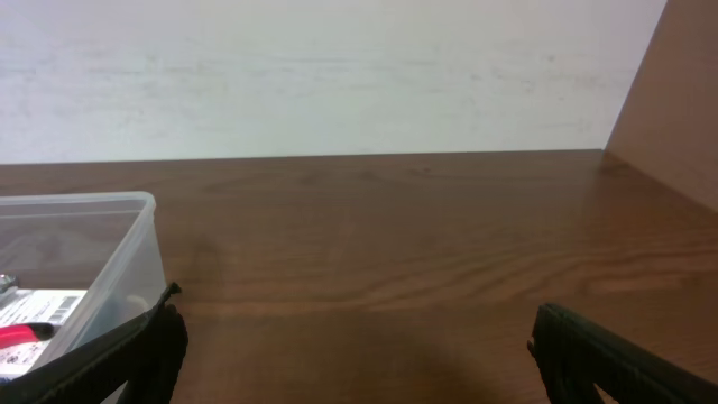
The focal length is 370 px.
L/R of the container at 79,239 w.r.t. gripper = left
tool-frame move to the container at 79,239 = 241 mm to the left / 90 mm down / 197 mm forward
